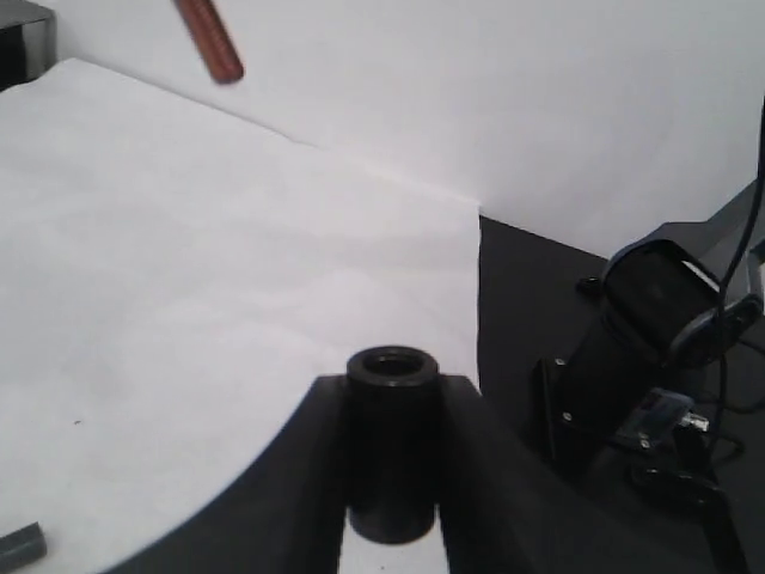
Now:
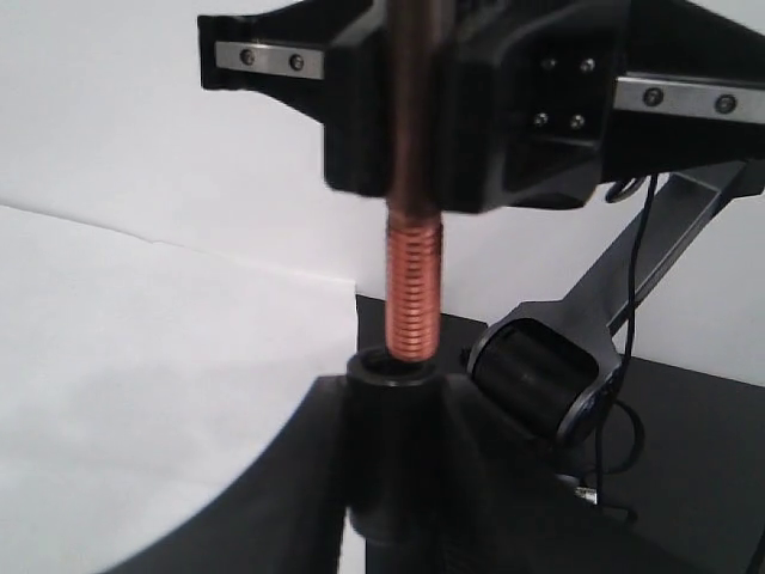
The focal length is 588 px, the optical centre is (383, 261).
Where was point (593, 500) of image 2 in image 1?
[702, 428]
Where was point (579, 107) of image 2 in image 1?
moved
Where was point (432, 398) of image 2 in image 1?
on the gripper
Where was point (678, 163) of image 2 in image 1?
moved
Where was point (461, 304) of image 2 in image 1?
[590, 233]
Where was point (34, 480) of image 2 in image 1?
[210, 307]
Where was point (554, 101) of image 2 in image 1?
moved
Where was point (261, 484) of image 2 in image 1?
on the gripper
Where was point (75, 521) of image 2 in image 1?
[243, 345]
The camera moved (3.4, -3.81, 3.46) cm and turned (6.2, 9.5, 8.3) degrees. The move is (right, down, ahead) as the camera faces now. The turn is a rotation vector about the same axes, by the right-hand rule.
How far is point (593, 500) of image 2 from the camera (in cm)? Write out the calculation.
Same point in image 1: (702, 428)
Lens distortion: small
Corrected for the turn = (702, 428) rotated by (-6.2, -9.5, -8.3) degrees = (617, 444)
Parallax in y = 444 - 500 = -56 px
Pixels from centre = 444 - 261 = 183 px
Depth = (focal length · move down - pixels from centre · move ahead) / parallax = (588 · (-3.81) - 183 · 3.46) / (-56) = (-2240.28 - 633.18) / (-56) = -2873.46 / (-56) = 51.3 cm
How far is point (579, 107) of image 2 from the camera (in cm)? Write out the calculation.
Same point in image 1: it moved, so can't triangulate
Depth ≈ 11.8 cm
